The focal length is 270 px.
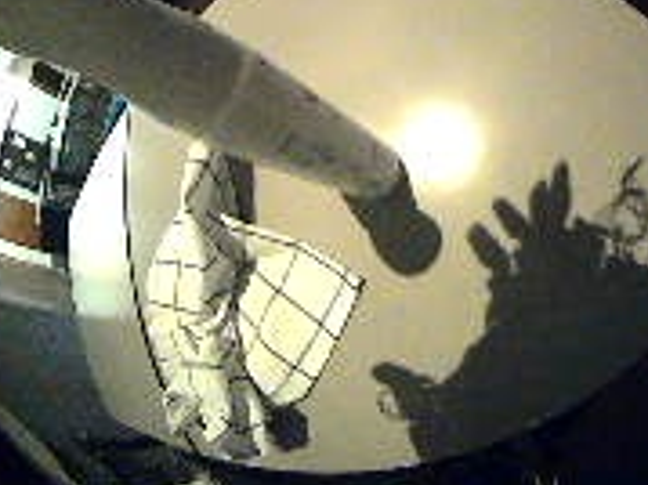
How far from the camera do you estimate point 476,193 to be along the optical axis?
18.8 centimetres

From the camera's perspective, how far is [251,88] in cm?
10.2

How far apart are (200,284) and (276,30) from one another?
1.128 ft

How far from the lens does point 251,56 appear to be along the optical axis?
0.329ft

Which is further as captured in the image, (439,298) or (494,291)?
(439,298)

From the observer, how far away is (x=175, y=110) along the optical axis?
0.096 metres

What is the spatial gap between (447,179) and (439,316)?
109mm

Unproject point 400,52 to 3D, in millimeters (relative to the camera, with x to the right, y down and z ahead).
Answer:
(70, -178, 211)

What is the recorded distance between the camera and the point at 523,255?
0.173m

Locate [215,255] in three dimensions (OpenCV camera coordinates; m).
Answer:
(-0.109, 0.018, 0.288)

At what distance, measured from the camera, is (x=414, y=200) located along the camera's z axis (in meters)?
0.217

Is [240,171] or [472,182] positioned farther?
[240,171]

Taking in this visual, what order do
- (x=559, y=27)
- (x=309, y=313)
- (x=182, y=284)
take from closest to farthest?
(x=559, y=27), (x=309, y=313), (x=182, y=284)

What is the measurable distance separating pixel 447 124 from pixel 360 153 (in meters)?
0.090

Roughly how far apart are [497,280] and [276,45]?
0.380m

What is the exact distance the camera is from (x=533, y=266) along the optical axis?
0.555 feet

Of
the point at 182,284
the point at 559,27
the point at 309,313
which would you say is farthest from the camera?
the point at 182,284

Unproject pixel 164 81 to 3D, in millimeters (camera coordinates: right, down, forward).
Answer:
(-62, -51, 83)

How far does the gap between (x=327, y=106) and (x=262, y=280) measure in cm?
21.7

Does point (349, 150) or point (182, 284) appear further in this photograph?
point (182, 284)

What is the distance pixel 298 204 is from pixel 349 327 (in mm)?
126

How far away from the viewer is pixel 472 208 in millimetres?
191

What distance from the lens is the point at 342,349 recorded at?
10.37 inches
